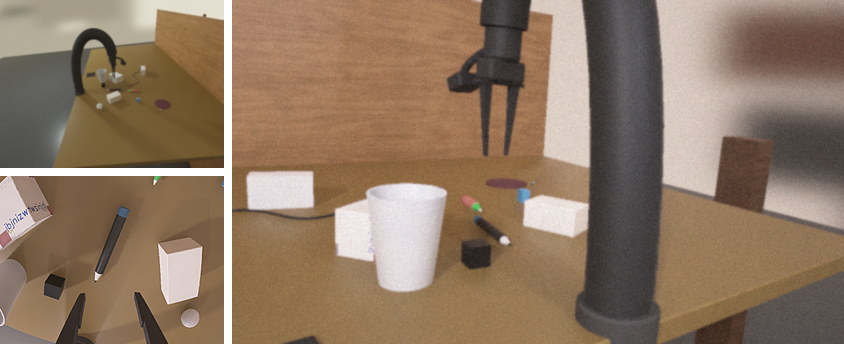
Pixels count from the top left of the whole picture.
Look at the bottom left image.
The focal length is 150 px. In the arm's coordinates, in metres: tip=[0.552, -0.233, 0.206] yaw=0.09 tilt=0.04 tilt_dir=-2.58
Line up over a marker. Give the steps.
Marker: at (111, 241)
Spot straight below the gripper: (111, 246)
Gap right in the image ≈ 0.000 m
Gap up in the image ≈ 0.008 m
Image right, in the arm's axes = (cos(yaw), sin(yaw)) = (cos(0.09), sin(0.09)) = (0.996, 0.090)
Image up, in the arm's axes = (-sin(yaw), cos(yaw)) = (-0.090, 0.996)
Move = gap right × image right + gap up × image up = 0.000 × (0.996, 0.090) + 0.008 × (-0.090, 0.996) = (-0.001, 0.008) m
Target = tip + move = (0.552, -0.233) + (-0.001, 0.008) = (0.551, -0.225) m
Length of the move = √((-0.001)² + 0.008²) = 0.008 m
Lined up to begin with (within 0.02 m)? 0.008 < 0.02, so yes
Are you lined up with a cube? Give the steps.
Cube: at (54, 286)
Spot straight below the gripper: (111, 246)
Gap right in the image ≈ -0.098 m
Gap up in the image ≈ -0.067 m
Image right, in the arm's axes = (cos(yaw), sin(yaw)) = (cos(0.09), sin(0.09)) = (0.996, 0.090)
Image up, in the arm's axes = (-sin(yaw), cos(yaw)) = (-0.090, 0.996)
Move = gap right × image right + gap up × image up = -0.098 × (0.996, 0.090) + (-0.067) × (-0.090, 0.996) = (-0.092, -0.076) m
Target = tip + move = (0.552, -0.233) + (-0.092, -0.076) = (0.460, -0.309) m
Length of the move = √((-0.092)² + (-0.076)²) = 0.119 m
Lined up (within 0.02 m)? 0.119 ≥ 0.02, so no
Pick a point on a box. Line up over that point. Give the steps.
Box: at (180, 269)
Spot straight below the gripper: (111, 246)
Gap right in the image ≈ 0.101 m
Gap up in the image ≈ -0.024 m
Image right, in the arm's axes = (cos(yaw), sin(yaw)) = (cos(0.09), sin(0.09)) = (0.996, 0.090)
Image up, in the arm's axes = (-sin(yaw), cos(yaw)) = (-0.090, 0.996)
Move = gap right × image right + gap up × image up = 0.101 × (0.996, 0.090) + (-0.024) × (-0.090, 0.996) = (0.103, -0.015) m
Target = tip + move = (0.552, -0.233) + (0.103, -0.015) = (0.655, -0.248) m
Length of the move = √(0.103² + (-0.015)²) = 0.104 m
Lined up to begin with (within 0.02 m)? 0.104 ≥ 0.02, so no
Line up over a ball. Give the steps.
Ball: at (190, 317)
Spot straight below the gripper: (111, 246)
Gap right in the image ≈ 0.166 m
Gap up in the image ≈ -0.151 m
Image right, in the arm's axes = (cos(yaw), sin(yaw)) = (cos(0.09), sin(0.09)) = (0.996, 0.090)
Image up, in the arm's axes = (-sin(yaw), cos(yaw)) = (-0.090, 0.996)
Move = gap right × image right + gap up × image up = 0.166 × (0.996, 0.090) + (-0.151) × (-0.090, 0.996) = (0.179, -0.135) m
Target = tip + move = (0.552, -0.233) + (0.179, -0.135) = (0.731, -0.368) m
Length of the move = √(0.179² + (-0.135)²) = 0.224 m
Lined up to begin with (within 0.02 m)? 0.224 ≥ 0.02, so no
